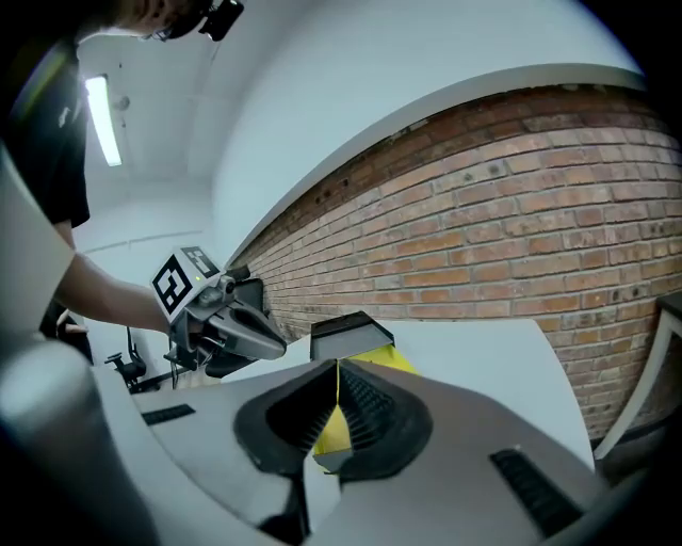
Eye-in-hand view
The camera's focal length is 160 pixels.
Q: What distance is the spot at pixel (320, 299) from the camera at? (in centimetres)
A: Approx. 92 cm.
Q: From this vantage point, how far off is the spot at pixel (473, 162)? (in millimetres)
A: Approx. 339 mm.
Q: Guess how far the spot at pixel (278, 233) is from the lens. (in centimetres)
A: Approx. 109 cm.
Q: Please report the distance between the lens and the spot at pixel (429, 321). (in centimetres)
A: Approx. 53 cm.
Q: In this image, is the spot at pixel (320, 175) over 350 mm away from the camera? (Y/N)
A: Y.
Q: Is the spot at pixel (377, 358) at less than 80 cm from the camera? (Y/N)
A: Y.
